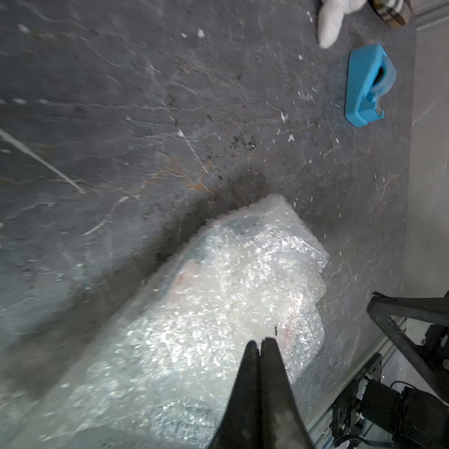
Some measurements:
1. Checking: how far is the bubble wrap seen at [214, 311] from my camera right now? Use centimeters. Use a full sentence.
The camera is separated from the bubble wrap seen at [214, 311] by 17.7 cm.
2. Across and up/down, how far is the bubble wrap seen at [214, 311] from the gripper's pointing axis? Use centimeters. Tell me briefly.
Move 3.3 cm left and 4.7 cm down.
